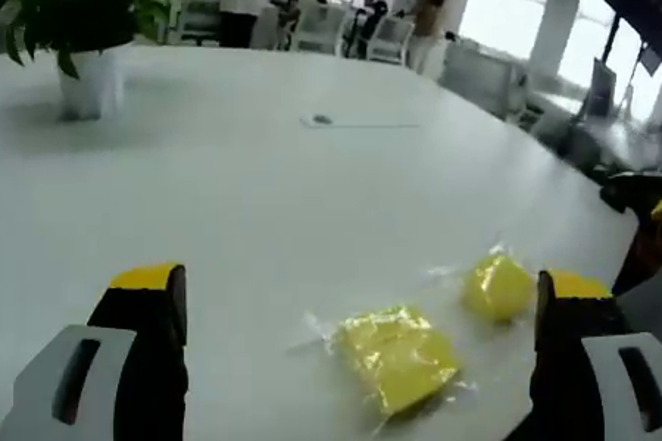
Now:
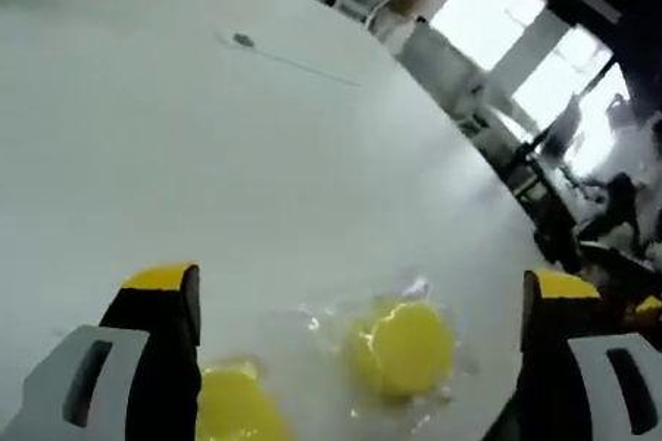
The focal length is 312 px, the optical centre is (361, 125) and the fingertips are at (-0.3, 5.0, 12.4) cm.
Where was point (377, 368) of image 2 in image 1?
[487, 303]
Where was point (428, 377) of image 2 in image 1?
[520, 303]
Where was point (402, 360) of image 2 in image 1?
[501, 291]
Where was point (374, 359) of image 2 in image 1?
[484, 298]
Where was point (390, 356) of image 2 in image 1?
[494, 294]
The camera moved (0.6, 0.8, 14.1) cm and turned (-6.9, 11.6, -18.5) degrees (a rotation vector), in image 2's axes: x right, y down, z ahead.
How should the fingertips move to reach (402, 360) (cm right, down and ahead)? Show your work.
In image 1: (501, 291)
Lens distortion: large, but it mostly cancels out here
With the camera's turn undone = (501, 291) rotated by (6.9, -11.6, 18.5) degrees = (379, 261)
Parallax in y = 261 - 360 = -99 px
Pixels from centre = 261 - 125 = 136 px
Depth = (focal length * move down - pixels from centre * move ahead) / parallax = (312 * 0.8 - 136 * 14.1) / (-99) = (249.6 - 1917.6) / (-99) = -1668 / (-99) = 16.8 cm
Right of the camera ~ 2.8 cm
Down from the camera ~ 16.1 cm
Offset = (right, down, depth) - fingertips = (2.8, 16.1, 16.8) - (-0.3, 5.0, 12.4) = (3.1, 11.1, 4.4) cm
Between the fingers? no
